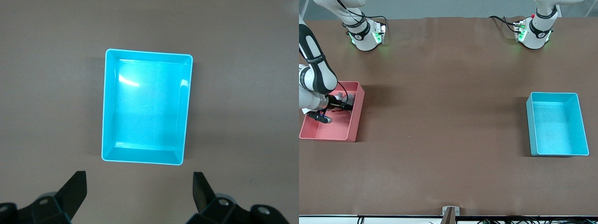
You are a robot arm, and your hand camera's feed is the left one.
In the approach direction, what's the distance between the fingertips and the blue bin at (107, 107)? 39.3 centimeters forward.
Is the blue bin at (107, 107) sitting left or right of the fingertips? The answer is left.
